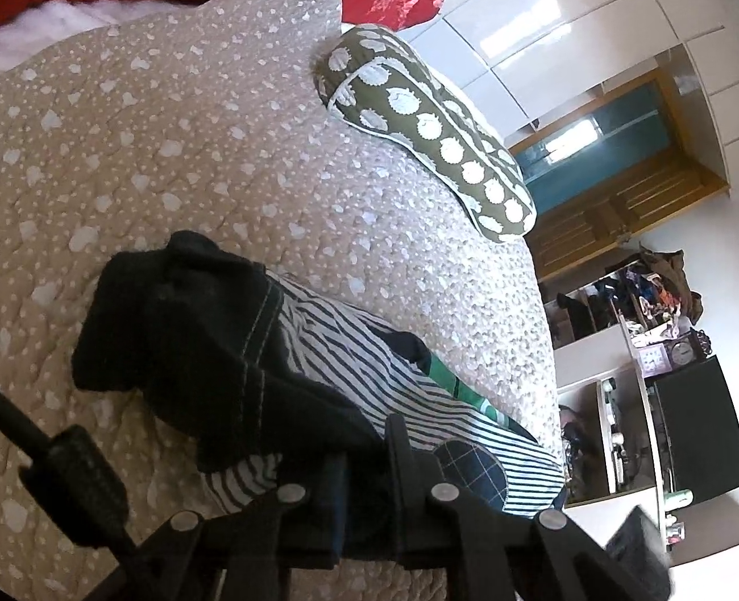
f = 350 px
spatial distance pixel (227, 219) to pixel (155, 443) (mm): 141
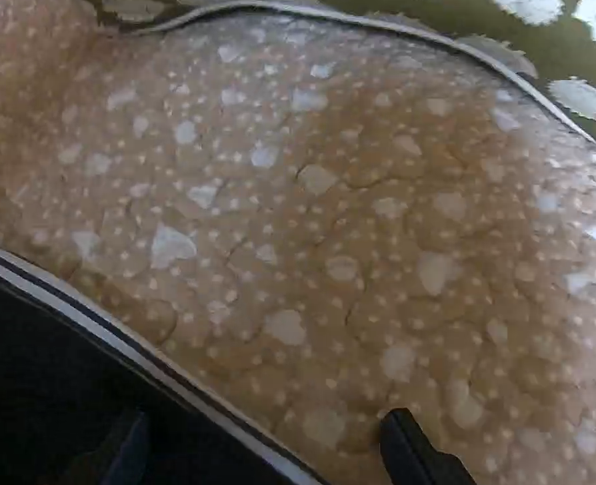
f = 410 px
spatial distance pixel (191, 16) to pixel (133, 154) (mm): 117
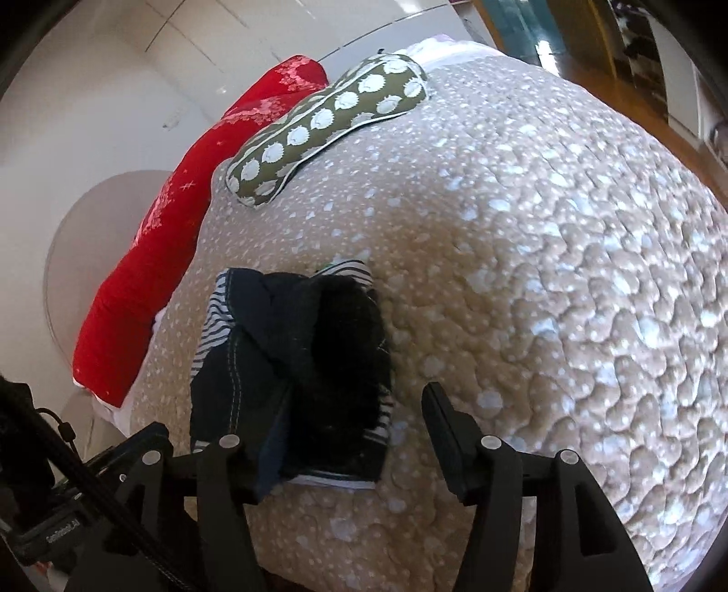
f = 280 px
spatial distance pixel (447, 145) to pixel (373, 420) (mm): 261
